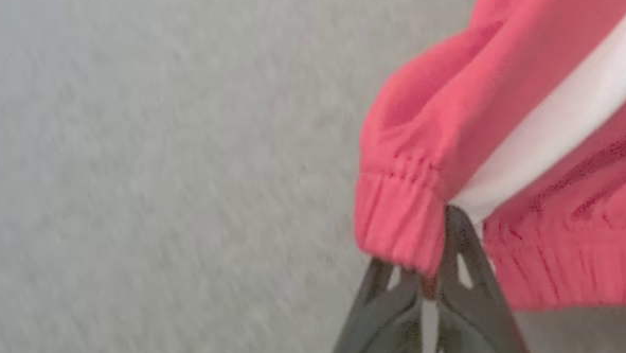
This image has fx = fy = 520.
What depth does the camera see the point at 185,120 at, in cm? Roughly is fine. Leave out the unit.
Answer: 21
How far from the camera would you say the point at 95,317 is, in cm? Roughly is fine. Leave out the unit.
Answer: 16
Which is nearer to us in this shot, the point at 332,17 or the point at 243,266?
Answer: point at 243,266
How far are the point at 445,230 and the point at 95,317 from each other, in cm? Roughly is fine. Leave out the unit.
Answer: 12
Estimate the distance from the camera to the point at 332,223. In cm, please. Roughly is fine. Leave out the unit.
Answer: 17
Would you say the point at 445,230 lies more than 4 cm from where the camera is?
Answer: yes
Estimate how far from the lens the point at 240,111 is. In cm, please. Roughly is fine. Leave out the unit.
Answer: 20
